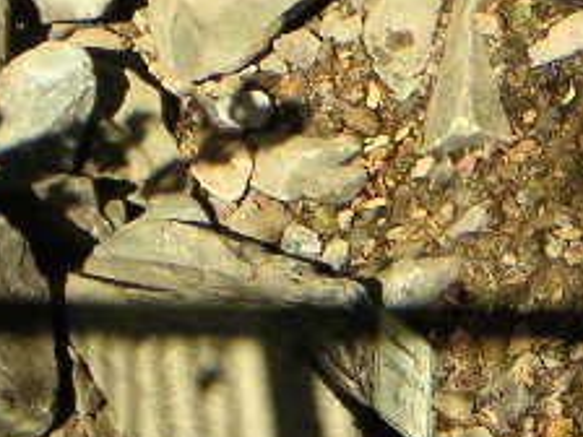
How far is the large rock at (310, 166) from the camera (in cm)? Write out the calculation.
Edge pixels: (252, 171), (368, 171)
Actual size ≈ 36.9 cm
Apparent size = 368 − 252 = 116 px
Focal length ≈ 3410 px
Distance from the camera = focal length × actual size ÷ apparent size = 3410 × 36.9 ÷ 116 = 1084.7 cm
